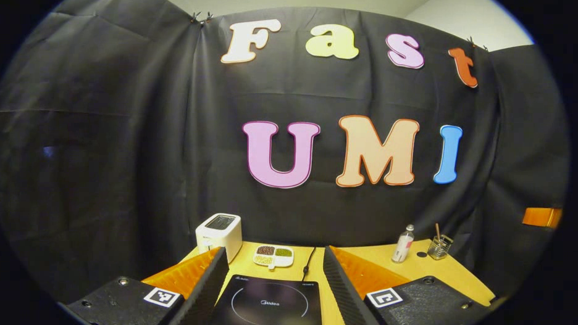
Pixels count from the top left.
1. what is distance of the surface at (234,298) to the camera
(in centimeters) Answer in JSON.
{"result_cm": 39.1}
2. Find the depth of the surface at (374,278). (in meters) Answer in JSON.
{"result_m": 0.087}
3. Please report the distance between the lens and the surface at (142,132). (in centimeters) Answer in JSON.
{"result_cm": 57.3}
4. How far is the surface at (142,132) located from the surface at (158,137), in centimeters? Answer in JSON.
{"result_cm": 9.4}
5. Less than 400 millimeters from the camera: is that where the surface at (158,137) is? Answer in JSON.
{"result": false}
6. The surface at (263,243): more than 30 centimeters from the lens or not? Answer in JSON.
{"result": true}
